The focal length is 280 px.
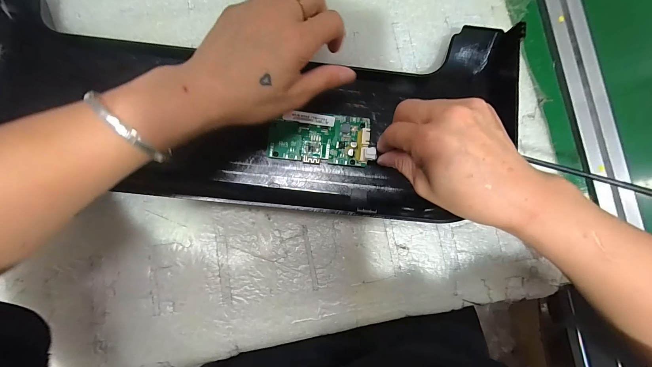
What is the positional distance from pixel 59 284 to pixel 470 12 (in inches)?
18.70

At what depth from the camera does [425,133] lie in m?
0.187

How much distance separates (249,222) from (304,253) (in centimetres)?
5.9

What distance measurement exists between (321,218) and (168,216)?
0.141 metres

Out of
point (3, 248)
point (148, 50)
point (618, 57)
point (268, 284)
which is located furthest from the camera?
point (618, 57)

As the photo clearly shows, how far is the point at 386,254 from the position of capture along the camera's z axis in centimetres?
26.2

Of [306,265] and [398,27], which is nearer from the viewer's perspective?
[306,265]

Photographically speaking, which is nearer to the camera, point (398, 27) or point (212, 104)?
point (212, 104)

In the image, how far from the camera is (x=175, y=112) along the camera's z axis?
0.174m

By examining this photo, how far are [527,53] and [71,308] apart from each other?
507 millimetres

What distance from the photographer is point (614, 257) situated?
6.74 inches

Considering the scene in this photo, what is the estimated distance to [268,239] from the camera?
261 millimetres

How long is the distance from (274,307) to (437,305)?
151 millimetres

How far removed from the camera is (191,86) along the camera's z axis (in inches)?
6.91

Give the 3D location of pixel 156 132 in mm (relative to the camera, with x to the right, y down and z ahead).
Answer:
(-103, -31, 170)

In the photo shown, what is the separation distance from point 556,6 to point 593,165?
180 millimetres

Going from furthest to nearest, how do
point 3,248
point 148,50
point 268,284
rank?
point 148,50
point 268,284
point 3,248

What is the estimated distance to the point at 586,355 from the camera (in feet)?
1.063

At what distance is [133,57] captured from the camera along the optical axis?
283 mm

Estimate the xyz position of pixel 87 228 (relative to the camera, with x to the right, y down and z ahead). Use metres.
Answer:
(-0.216, 0.041, 0.255)

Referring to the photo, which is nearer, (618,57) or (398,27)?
(398,27)

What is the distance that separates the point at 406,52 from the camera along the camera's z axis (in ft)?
0.946

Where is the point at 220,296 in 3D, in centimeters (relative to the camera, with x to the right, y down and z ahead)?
(-9.5, 10.2, 25.2)
